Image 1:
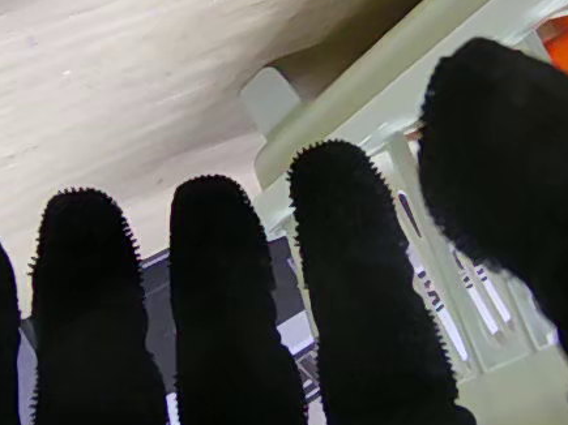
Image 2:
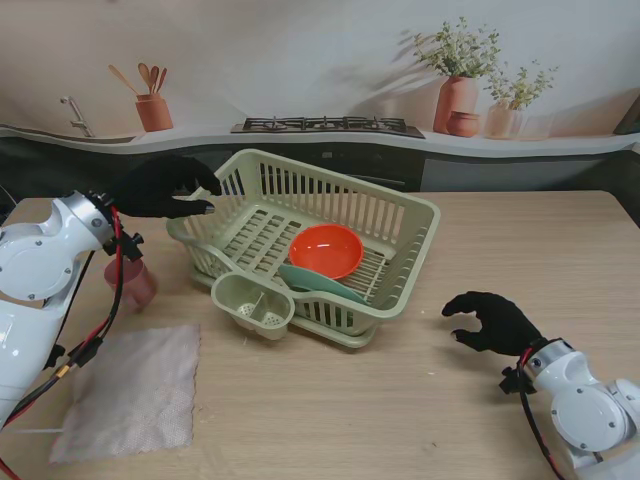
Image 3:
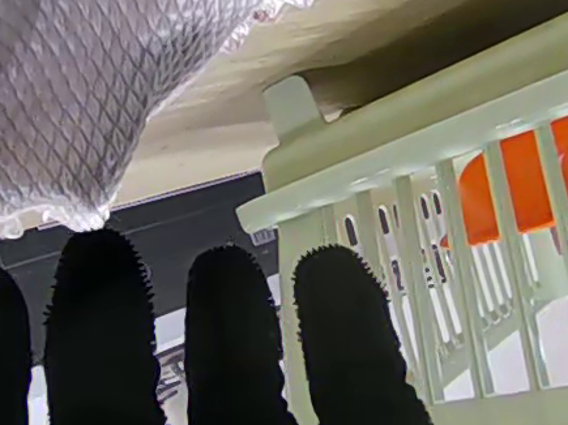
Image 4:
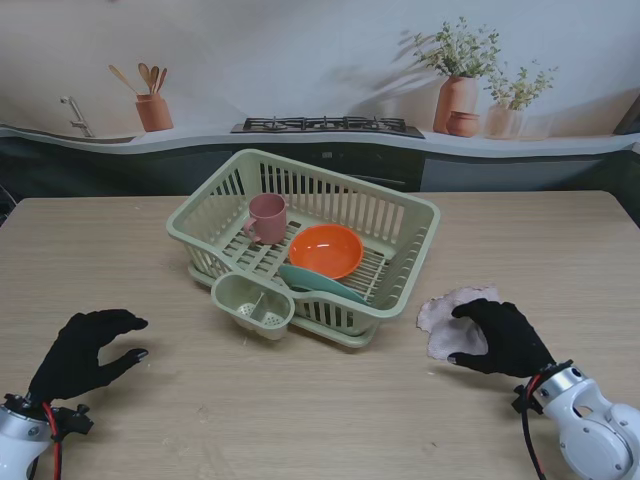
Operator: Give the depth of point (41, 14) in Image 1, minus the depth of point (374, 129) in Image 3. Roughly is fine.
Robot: -111 mm.
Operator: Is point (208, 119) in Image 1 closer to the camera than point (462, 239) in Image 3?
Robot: Nope.
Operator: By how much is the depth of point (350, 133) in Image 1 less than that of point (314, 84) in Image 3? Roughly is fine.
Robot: 71 mm.
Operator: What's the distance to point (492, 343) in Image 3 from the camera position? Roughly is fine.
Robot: Approx. 273 mm.
